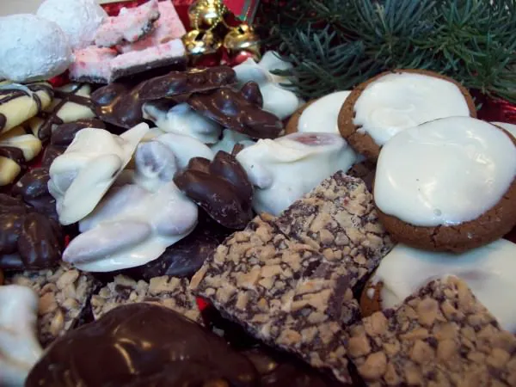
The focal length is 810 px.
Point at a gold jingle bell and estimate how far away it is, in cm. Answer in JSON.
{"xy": [200, 42], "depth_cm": 41.4}
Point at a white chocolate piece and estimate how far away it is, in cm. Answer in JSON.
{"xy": [132, 228], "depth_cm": 29.1}
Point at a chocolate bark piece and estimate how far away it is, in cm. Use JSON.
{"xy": [283, 293], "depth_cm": 27.1}
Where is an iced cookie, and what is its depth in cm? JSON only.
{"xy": [398, 107], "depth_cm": 32.3}
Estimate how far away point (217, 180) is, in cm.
29.5
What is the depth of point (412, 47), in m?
0.358
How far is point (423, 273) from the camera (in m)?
0.286
